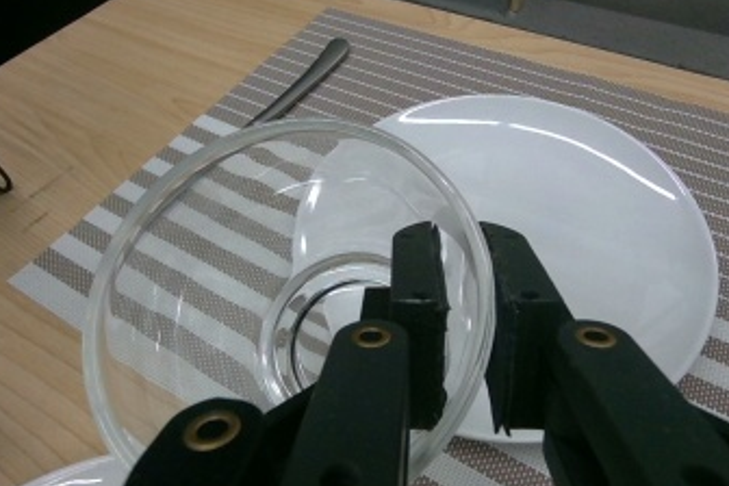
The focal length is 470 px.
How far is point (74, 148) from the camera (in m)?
0.310
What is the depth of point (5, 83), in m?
0.357
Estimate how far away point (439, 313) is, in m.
0.078
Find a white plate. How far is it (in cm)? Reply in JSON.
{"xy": [554, 172], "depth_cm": 26.8}
